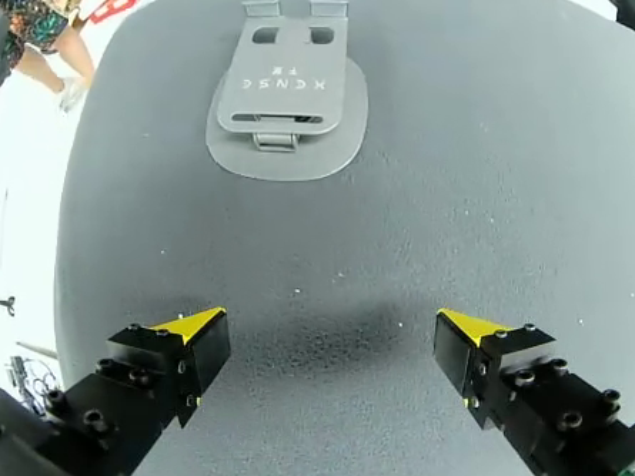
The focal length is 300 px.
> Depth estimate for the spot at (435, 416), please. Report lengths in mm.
Approximately 119 mm.
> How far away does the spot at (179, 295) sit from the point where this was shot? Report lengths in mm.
Approximately 132 mm.
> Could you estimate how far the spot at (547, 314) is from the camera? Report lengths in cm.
Approximately 12.2 cm.
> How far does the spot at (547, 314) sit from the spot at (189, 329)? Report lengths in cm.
Approximately 16.4 cm.
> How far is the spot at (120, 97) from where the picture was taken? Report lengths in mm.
Approximately 151 mm.
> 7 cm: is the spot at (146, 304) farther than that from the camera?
Yep.
